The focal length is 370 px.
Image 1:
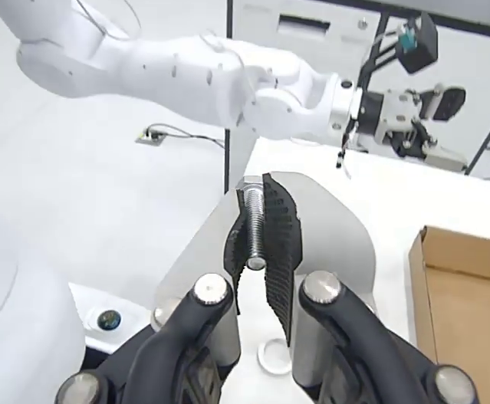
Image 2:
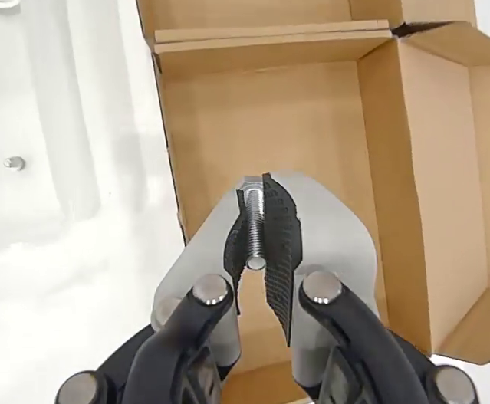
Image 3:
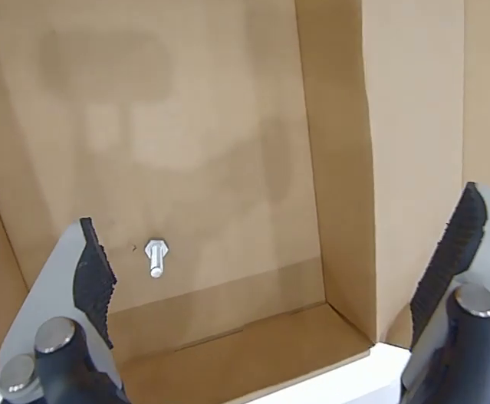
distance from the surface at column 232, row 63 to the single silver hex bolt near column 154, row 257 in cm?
13.7 centimetres
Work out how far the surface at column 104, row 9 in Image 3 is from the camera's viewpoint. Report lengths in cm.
21.8 centimetres
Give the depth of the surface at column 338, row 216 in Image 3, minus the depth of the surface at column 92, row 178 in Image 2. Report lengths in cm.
-10.3 centimetres
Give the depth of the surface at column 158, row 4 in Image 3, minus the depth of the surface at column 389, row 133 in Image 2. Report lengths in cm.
-13.2 centimetres
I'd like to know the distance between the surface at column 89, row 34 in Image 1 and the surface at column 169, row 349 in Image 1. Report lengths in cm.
48.1 centimetres
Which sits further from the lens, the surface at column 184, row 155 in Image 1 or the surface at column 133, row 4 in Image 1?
the surface at column 133, row 4 in Image 1
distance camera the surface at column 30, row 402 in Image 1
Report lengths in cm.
38.6 centimetres
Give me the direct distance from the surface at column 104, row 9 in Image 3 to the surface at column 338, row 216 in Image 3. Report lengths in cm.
19.1 centimetres
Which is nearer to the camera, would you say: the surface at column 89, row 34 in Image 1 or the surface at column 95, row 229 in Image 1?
the surface at column 89, row 34 in Image 1
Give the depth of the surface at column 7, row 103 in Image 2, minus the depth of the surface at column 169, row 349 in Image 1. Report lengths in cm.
26.8 centimetres
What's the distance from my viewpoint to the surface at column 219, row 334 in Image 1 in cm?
8.6 centimetres
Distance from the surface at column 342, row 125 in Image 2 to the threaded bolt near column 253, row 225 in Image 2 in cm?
29.4 centimetres
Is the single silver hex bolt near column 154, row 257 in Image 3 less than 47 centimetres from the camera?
yes
